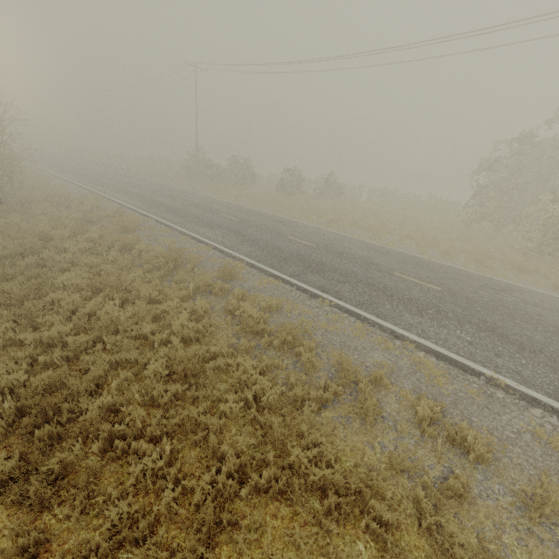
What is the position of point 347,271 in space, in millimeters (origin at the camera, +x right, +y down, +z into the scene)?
(2709, -332, 11188)

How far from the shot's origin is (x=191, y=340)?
23.7 feet

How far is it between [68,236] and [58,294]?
675cm

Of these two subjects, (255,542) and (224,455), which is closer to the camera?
(255,542)

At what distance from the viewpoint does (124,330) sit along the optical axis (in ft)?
23.6

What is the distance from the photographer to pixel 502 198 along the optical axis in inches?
713

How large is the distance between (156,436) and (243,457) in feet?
4.98

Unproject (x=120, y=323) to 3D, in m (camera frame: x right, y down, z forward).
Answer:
(-4.09, 1.13, 7.18)

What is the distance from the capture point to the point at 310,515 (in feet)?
13.3

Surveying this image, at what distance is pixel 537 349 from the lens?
734 centimetres

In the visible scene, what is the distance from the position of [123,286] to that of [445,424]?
906cm

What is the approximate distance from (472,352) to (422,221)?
16.9 meters

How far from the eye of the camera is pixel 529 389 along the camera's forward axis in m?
6.14

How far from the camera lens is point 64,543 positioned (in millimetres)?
3572

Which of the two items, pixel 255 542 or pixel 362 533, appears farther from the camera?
pixel 362 533

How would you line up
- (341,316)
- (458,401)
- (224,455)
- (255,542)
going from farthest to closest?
(341,316), (458,401), (224,455), (255,542)

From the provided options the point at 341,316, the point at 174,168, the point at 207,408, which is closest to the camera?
the point at 207,408

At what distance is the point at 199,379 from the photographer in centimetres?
591

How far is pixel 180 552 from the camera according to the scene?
3551 mm

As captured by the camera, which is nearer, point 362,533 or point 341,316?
point 362,533

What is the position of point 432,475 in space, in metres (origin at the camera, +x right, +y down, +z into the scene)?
(2.47, 3.17, 4.51)
